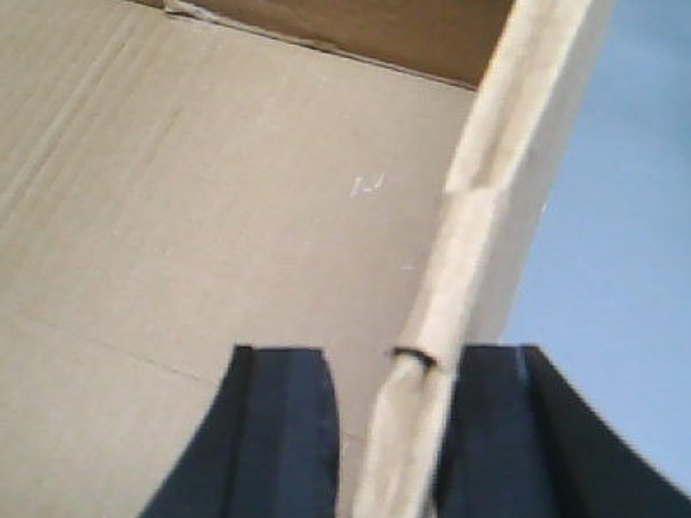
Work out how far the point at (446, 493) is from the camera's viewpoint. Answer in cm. Around 9.3cm.
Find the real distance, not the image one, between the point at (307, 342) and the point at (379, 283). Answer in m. Looks like 0.037m.
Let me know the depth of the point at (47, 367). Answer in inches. I'd estimate 11.9in.
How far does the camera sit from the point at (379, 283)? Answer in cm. The camera is 32.0cm from the point at (379, 283).
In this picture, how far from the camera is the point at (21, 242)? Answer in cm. I'd say 32.3cm.
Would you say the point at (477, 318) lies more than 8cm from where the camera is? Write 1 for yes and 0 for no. 1
